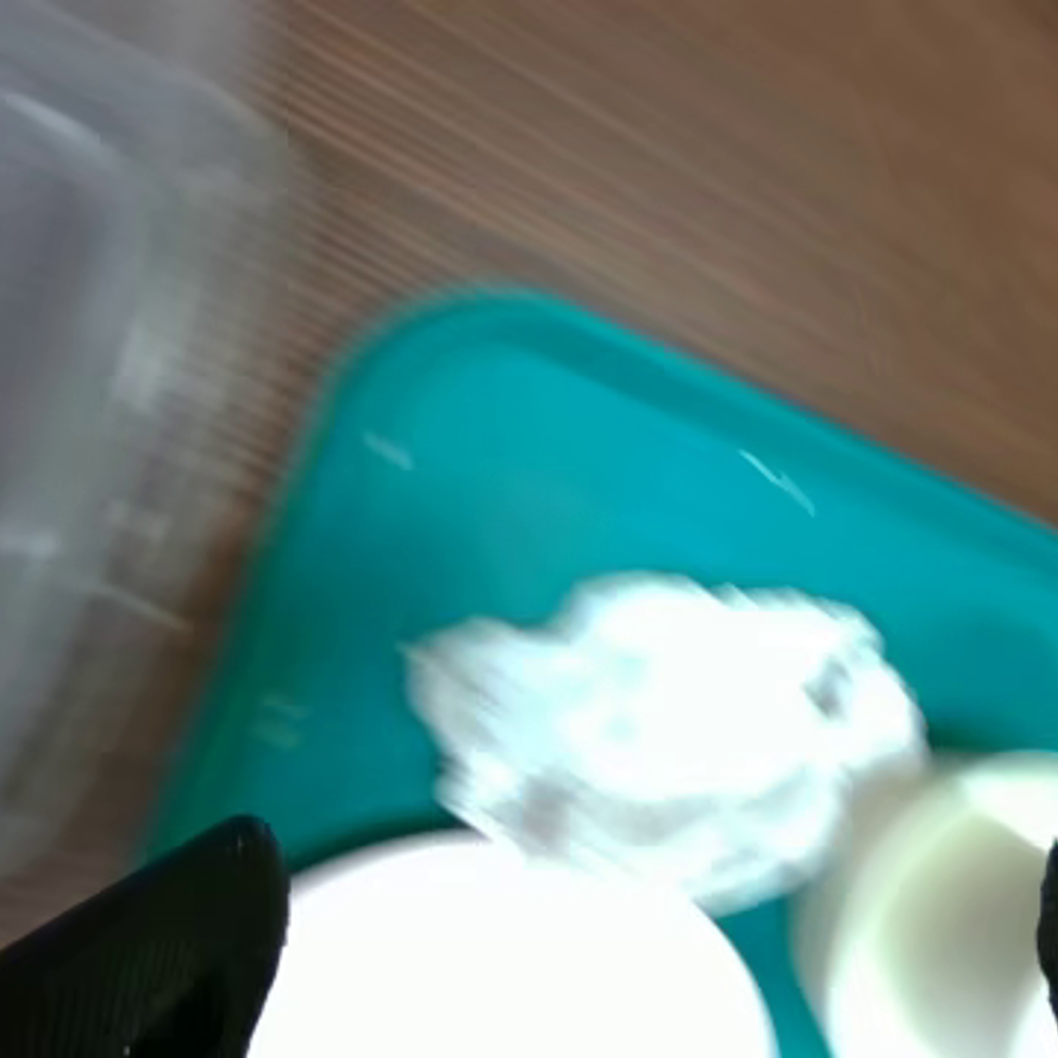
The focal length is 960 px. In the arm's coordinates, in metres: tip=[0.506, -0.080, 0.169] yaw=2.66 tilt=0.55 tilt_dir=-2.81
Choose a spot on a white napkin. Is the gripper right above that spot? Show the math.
White napkin: pixel (659, 730)
Spot straight below the gripper: (411, 619)
Offset right in the picture: about 0.064 m
Offset up in the picture: about -0.031 m
Picture right, in the arm's axes = (cos(yaw), sin(yaw)) = (cos(2.66), sin(2.66)) = (-0.886, 0.463)
Picture up, in the arm's axes = (-sin(yaw), cos(yaw)) = (-0.463, -0.886)
Move = offset right * picture right + offset up * picture up = 0.064 * (-0.886, 0.463) + (-0.031) * (-0.463, -0.886) = (-0.042, 0.057) m
New position = tip + move = (0.506, -0.080) + (-0.042, 0.057) = (0.464, -0.023) m
Distance to move = sqrt((-0.042)^2 + 0.057^2) = 0.071 m
Lined up (within 0.02 m)? 0.071 >= 0.02, so no
